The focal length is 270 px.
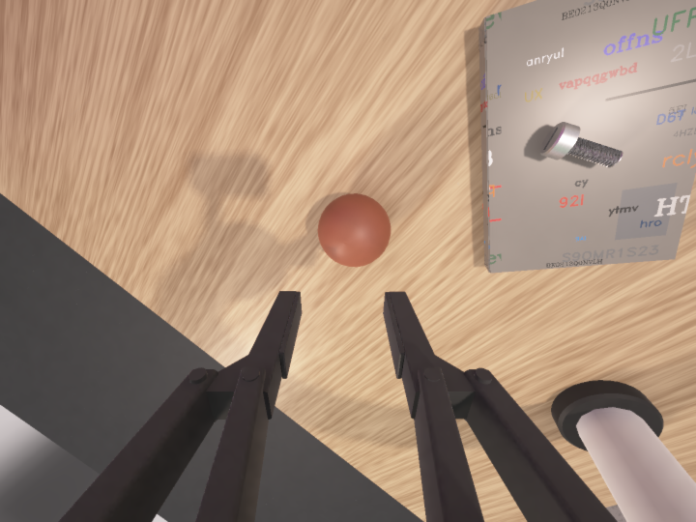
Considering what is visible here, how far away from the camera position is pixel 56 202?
36.7 cm

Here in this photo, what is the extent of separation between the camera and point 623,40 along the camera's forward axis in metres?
0.171

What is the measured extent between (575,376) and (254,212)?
0.392 meters

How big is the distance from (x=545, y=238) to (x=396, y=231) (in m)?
0.126

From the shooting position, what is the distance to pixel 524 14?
17.7 cm

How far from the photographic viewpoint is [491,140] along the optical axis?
208mm

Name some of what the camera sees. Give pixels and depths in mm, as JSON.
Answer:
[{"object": "bolt", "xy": [577, 147], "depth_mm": 185}, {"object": "ball", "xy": [354, 230], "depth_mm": 215}, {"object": "book", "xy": [615, 103], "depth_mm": 184}]

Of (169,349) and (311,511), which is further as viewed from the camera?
(311,511)

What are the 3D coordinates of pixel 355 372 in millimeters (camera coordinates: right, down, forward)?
(10, 149, 361)

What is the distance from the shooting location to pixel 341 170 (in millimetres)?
263

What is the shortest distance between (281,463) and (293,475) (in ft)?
0.443

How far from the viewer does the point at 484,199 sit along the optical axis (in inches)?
9.29

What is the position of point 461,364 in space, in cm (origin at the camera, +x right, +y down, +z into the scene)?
(13.4, 12.2, 31.7)

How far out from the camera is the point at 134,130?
298mm

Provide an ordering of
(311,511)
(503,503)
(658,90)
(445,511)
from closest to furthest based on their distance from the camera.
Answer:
(445,511), (658,90), (503,503), (311,511)

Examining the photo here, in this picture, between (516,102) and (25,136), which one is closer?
(516,102)

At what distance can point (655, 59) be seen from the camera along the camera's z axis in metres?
0.171

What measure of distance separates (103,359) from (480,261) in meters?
2.713
